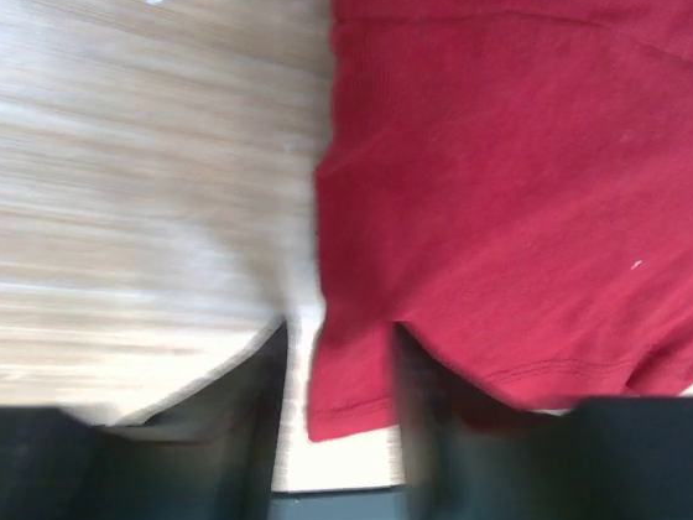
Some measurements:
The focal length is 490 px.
Query: camera to the red cloth seen at (514,159) distance pls
No need to be exact. Answer in a sentence.
Result: Along the camera's viewing axis, the red cloth seen at (514,159) is 12 centimetres out.
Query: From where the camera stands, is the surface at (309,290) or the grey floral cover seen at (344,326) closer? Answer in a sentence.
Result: I'd need a view that shows the grey floral cover, and this one doesn't.
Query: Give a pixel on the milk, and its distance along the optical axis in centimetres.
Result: I can't spot any milk.
